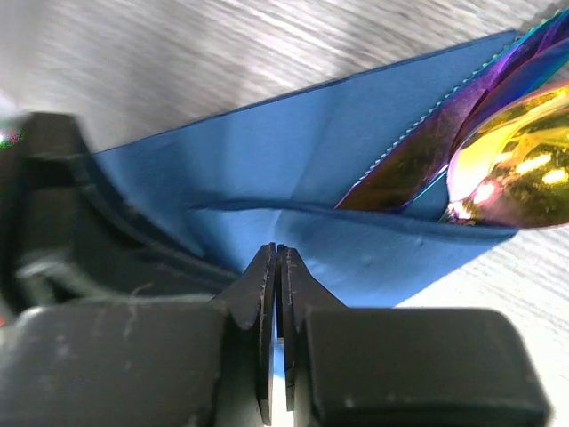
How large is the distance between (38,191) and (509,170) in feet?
0.419

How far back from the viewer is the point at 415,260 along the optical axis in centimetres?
11.7

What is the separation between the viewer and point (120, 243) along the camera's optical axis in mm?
126

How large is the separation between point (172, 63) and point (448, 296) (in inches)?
5.87

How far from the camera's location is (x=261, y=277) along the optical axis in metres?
0.105

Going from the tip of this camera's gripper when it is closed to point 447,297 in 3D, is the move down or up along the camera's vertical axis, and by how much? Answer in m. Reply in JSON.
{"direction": "down", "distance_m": 0.019}

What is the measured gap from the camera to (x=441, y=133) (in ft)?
0.356

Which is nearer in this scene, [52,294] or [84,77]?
[52,294]

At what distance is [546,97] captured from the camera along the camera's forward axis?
0.281 ft

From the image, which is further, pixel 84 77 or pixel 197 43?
pixel 84 77

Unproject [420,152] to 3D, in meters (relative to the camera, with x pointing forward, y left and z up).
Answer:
(0.113, -0.044, 0.020)

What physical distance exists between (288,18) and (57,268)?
97 mm

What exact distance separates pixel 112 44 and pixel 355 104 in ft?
0.328

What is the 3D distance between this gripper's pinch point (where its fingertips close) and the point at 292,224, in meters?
0.017

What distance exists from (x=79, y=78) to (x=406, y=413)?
0.179 m

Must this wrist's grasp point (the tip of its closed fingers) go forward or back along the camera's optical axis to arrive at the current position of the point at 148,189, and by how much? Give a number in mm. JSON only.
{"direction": "forward", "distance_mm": 21}

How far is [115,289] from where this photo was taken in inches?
4.18

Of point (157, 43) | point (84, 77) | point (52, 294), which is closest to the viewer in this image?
point (52, 294)

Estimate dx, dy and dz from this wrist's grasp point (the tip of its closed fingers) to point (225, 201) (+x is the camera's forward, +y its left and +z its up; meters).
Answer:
(0.005, 0.024, 0.023)

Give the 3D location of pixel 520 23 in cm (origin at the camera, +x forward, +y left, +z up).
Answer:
(9.1, -6.2, 5.0)

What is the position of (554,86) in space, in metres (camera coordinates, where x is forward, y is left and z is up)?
(0.086, -0.067, 0.032)

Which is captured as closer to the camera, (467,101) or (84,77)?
(467,101)

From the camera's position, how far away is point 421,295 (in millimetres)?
155

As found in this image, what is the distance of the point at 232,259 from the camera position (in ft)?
0.526

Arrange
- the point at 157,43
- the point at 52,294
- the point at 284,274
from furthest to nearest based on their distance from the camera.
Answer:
the point at 157,43 > the point at 284,274 > the point at 52,294

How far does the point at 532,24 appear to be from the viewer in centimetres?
9.0

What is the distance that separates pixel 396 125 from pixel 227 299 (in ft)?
0.251
